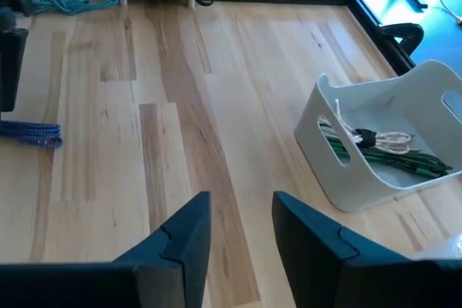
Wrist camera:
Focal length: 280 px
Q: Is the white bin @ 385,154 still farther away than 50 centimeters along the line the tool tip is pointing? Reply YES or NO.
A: NO.
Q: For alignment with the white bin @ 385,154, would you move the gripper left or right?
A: right
